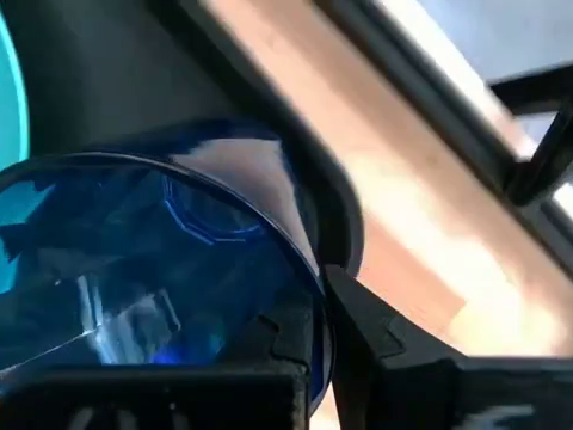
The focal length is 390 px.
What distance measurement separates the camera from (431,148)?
242mm

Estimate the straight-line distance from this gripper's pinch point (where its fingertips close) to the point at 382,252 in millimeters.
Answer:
147

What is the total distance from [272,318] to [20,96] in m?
0.194

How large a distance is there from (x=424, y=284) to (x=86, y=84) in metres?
0.233

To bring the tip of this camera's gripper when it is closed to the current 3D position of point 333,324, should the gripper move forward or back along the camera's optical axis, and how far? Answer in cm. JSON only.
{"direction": "back", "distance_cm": 2.6}

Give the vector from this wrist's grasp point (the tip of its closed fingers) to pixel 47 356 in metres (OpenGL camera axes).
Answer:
(-0.081, -0.024, -0.006)

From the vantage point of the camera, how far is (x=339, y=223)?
0.228 m

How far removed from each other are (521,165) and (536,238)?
0.204 ft

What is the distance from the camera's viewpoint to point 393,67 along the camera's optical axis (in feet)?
0.715

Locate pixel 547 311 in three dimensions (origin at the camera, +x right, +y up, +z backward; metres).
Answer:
(0.183, -0.068, -0.273)

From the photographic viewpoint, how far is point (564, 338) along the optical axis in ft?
0.913

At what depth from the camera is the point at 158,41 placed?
0.205 m

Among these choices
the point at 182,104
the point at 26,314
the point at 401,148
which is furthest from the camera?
the point at 401,148

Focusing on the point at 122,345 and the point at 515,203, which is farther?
the point at 515,203

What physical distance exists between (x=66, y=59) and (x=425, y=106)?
0.649ft

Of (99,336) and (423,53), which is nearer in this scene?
(99,336)

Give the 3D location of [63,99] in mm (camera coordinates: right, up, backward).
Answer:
(-117, 61, -201)

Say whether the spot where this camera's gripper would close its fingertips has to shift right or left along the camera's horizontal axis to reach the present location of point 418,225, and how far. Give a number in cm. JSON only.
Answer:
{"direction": "right", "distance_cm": 7.5}

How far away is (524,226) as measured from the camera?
0.257 meters

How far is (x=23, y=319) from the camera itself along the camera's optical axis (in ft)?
0.376

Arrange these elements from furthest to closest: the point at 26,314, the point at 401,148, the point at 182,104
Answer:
the point at 401,148
the point at 182,104
the point at 26,314

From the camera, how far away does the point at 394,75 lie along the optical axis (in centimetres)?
22.2

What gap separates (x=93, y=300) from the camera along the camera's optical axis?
0.128m

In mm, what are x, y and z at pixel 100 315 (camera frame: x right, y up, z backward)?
(-62, -34, -128)

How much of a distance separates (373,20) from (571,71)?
13.0 centimetres

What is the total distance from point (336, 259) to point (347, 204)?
3.5cm

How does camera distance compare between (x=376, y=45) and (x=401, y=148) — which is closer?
(x=376, y=45)
